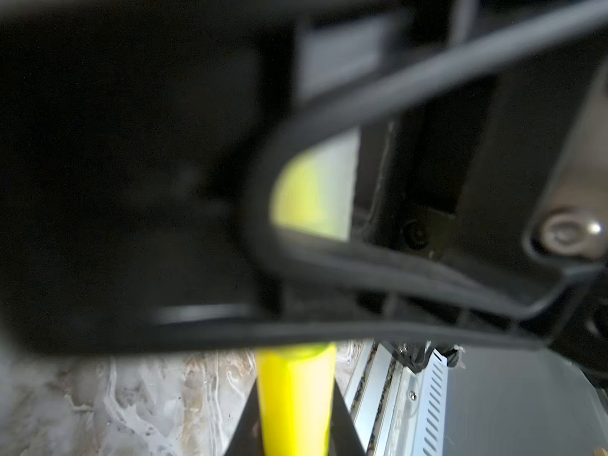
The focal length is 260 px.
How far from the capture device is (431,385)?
332mm

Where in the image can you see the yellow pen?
(296,411)

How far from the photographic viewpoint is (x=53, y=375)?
16.5 cm

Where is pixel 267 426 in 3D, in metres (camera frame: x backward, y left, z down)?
(-0.061, 0.009, 0.046)

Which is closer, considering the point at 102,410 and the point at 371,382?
the point at 102,410

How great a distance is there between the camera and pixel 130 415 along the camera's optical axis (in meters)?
0.173

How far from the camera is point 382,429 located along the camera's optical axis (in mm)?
260

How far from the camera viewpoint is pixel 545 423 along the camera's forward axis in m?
0.415

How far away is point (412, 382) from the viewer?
0.316 metres

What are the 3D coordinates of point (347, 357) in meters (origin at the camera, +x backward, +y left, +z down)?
(-0.292, -0.050, 0.140)

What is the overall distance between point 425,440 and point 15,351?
0.375 metres

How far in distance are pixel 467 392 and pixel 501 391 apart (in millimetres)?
93

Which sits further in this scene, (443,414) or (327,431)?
(443,414)

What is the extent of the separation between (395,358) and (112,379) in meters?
0.304

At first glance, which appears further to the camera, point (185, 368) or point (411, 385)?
point (411, 385)

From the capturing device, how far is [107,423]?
0.165 metres

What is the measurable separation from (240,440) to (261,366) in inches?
0.87

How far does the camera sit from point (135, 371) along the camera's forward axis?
0.188m
